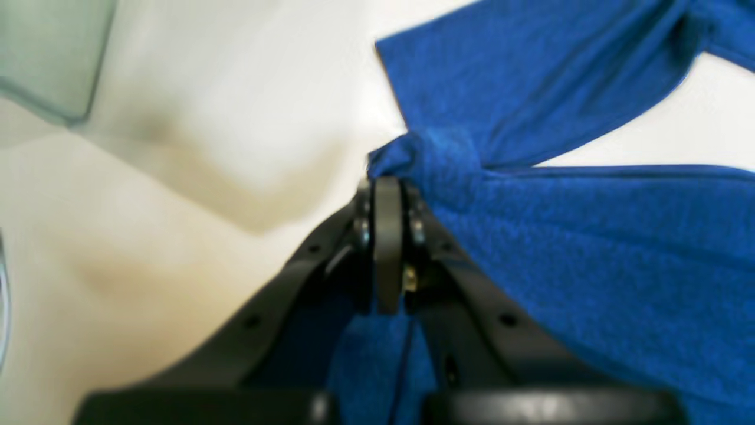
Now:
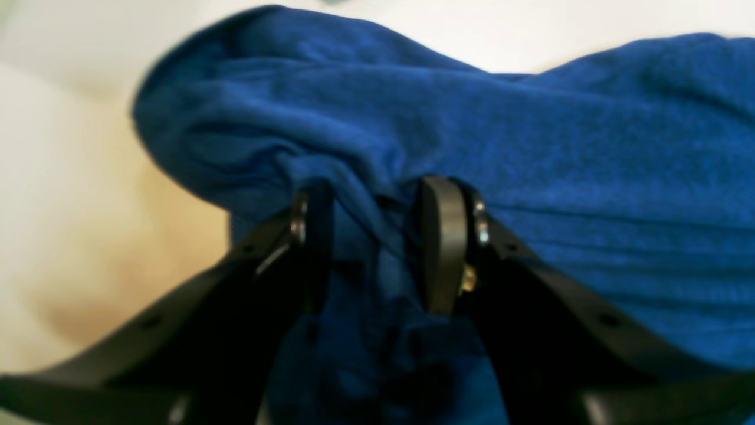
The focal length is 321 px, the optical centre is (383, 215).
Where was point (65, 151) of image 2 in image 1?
[206, 265]
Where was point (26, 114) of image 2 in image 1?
[177, 231]
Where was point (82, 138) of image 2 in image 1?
[221, 257]
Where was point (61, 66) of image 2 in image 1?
[208, 198]
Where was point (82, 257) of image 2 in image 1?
hidden
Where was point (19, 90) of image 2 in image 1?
[172, 211]
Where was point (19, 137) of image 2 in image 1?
[168, 248]
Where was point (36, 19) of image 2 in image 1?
[190, 157]
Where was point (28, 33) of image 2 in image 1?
[183, 166]
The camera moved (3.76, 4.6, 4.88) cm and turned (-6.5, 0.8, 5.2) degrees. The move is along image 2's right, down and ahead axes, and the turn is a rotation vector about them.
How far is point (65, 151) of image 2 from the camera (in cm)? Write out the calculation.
Same point in image 1: (206, 265)
Lens distortion: small
Without the rotation = (206, 265) rotated by (6.5, -0.8, -5.2) degrees = (206, 244)
Disparity in x = 206 - 65 = 141 px
Pixels from centre = 206 - 383 = -177 px
Depth = (focal length * move right - pixels from centre * move ahead) / disparity = (321 * 3.76 - (-177) * 4.88) / 141 = (1206.96 - (-863.76)) / 141 = 2070.72 / 141 = 14.7 cm
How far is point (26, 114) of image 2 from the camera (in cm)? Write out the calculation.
Same point in image 1: (177, 231)
Lens distortion: too large to triangulate
Depth by eye: about 14.6 cm
